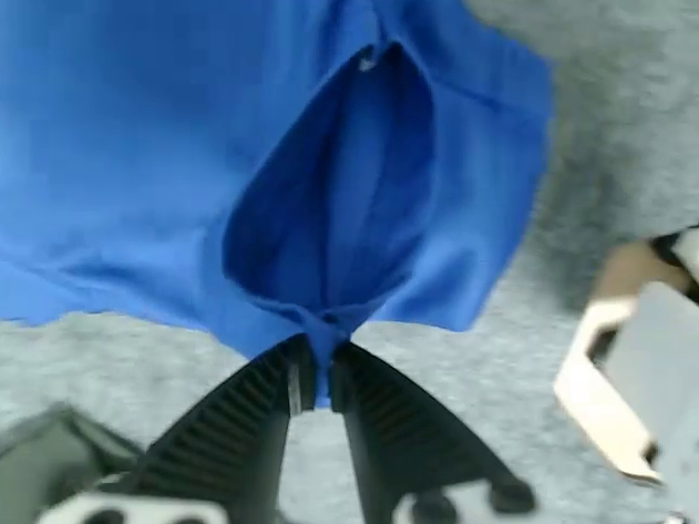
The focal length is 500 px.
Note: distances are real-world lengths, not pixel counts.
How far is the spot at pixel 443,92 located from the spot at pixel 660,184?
From the spot at pixel 443,92 to the spot at pixel 660,184 it is 95 mm.
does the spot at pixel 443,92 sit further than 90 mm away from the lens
Yes.
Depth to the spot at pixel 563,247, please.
From the lens, the spot at pixel 563,247 is about 202 mm away.
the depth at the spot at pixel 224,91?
In camera coordinates, the spot at pixel 224,91 has a depth of 170 mm.
